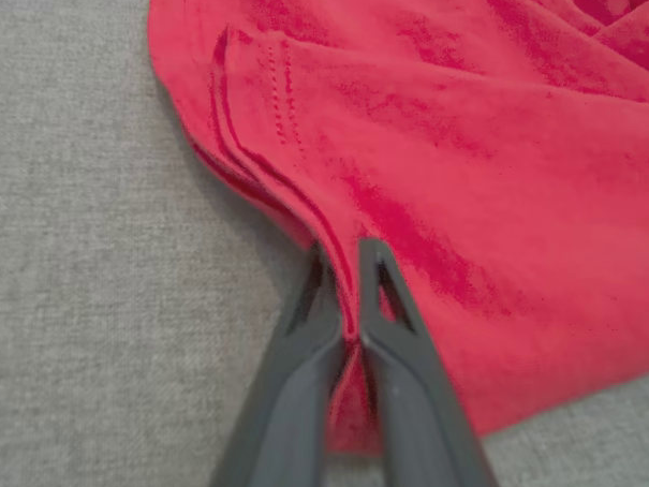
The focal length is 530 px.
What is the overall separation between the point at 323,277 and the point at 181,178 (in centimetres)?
5.7

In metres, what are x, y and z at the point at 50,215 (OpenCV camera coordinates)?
(-0.061, -0.006, 0.121)

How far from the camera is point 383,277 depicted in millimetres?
94

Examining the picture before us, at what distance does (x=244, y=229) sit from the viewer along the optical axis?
12.9 centimetres

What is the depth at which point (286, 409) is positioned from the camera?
7.0 centimetres

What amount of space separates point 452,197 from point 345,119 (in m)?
0.037

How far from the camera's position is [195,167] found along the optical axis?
13.8 cm

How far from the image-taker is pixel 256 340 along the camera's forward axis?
0.112 meters

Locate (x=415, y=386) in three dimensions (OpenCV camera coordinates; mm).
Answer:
(13, 20, 73)

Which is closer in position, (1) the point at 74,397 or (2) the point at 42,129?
(1) the point at 74,397

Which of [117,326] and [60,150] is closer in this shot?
[117,326]

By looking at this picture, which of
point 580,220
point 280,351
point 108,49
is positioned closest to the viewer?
point 280,351

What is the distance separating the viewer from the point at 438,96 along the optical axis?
0.151 meters

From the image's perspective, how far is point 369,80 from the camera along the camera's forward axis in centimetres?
14.9

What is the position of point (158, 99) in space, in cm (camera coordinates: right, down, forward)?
(-4.7, -4.2, 15.2)

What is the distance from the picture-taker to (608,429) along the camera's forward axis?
11.5cm

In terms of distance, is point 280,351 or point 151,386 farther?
point 151,386

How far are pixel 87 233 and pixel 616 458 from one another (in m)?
0.126

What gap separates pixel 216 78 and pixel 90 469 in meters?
0.101

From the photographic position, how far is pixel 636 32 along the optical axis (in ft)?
0.658

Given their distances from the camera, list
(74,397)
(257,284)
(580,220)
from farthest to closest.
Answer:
(580,220), (257,284), (74,397)

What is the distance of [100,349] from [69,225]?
3.2 cm

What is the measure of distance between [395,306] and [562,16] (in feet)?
0.626
